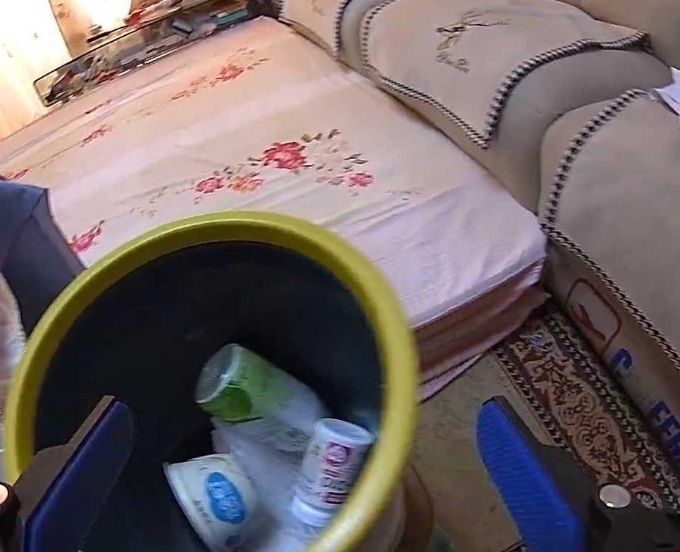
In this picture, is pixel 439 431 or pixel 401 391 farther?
pixel 439 431

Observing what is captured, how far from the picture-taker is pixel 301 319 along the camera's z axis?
28.9cm

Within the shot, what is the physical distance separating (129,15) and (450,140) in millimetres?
2073

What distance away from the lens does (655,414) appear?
647mm

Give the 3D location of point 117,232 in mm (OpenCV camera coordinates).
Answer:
(-571, -115, 1058)

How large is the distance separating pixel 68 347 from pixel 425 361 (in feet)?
2.231

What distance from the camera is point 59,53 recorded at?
1.970 metres

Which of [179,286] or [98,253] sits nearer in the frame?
[179,286]

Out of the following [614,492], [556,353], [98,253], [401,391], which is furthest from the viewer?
[98,253]

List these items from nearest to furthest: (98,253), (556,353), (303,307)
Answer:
(303,307) < (556,353) < (98,253)

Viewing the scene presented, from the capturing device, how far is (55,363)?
23.6 cm

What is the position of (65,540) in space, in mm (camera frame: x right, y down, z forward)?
(-50, 50, 62)

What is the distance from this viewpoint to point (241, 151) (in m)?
1.188

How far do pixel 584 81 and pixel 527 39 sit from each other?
0.499 feet

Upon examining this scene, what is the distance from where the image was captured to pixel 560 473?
0.255ft

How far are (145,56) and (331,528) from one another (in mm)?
2362

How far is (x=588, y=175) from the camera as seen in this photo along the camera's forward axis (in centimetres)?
61.4

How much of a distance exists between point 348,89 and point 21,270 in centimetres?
113.0

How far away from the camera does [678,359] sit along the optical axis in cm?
51.5

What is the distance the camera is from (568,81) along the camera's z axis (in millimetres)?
704

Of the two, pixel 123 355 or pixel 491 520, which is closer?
pixel 123 355

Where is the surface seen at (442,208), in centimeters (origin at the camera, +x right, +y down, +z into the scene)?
(21.3, -13.9, 90.9)

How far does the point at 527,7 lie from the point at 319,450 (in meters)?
1.082
